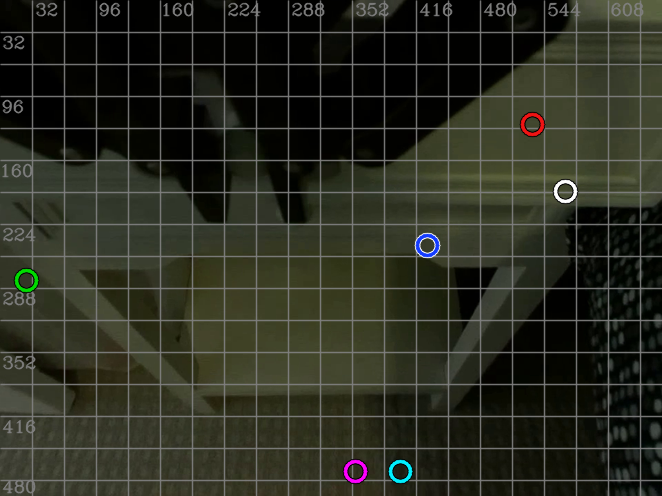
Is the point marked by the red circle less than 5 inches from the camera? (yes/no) No
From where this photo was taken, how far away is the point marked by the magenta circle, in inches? Around 26.4 inches.
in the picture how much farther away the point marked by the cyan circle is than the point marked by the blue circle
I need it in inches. Roughly 14.0 inches.
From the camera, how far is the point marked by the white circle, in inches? I'd say 7.8 inches.
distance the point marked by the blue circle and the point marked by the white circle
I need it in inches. Around 4.8 inches, point to point.
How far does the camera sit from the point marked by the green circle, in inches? Its depth is about 18.6 inches.
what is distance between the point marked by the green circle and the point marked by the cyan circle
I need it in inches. They're about 19.5 inches apart.
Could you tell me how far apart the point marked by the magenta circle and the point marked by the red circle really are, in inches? Close to 23.8 inches.
